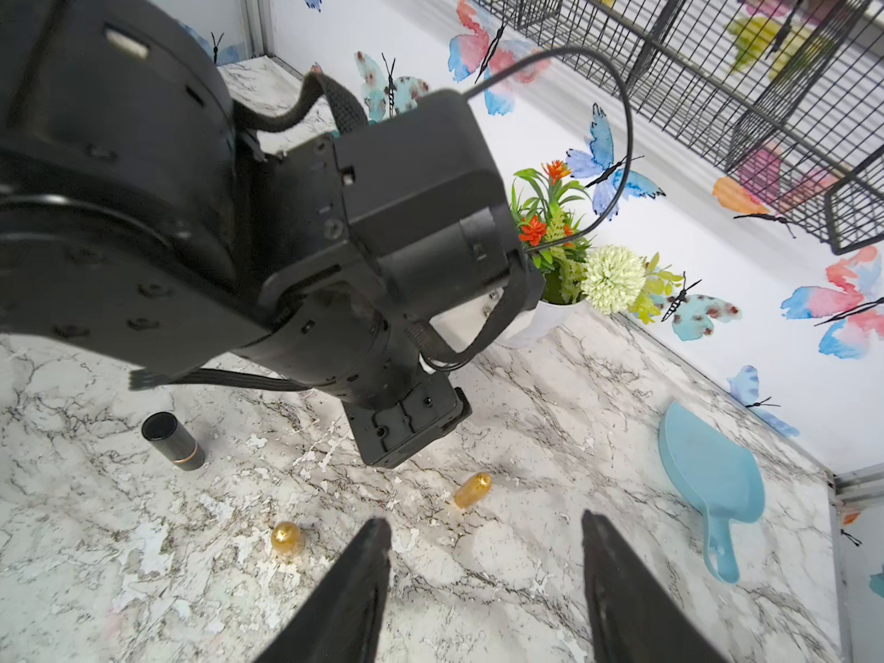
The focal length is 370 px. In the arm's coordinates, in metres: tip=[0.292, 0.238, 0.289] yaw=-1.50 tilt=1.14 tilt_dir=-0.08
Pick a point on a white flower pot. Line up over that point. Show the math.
White flower pot: pixel (560, 311)
Going straight down, the gripper lands at: (371, 602)
Offset right in the picture ≈ 0.143 m
Offset up in the picture ≈ 0.234 m
Picture right, in the arm's axes = (cos(yaw), sin(yaw)) = (cos(-1.50), sin(-1.50)) = (0.071, -0.997)
Picture up, in the arm's axes = (-sin(yaw), cos(yaw)) = (0.997, 0.071)
Move = offset right × picture right + offset up × picture up = 0.143 × (0.071, -0.997) + 0.234 × (0.997, 0.071) = (0.243, -0.126) m
Goal = tip + move = (0.292, 0.238) + (0.243, -0.126) = (0.535, 0.112) m
Length of the move = √(0.243² + (-0.126)²) = 0.274 m
Lined up already (within 0.02 m)? 0.274 ≥ 0.02, so no
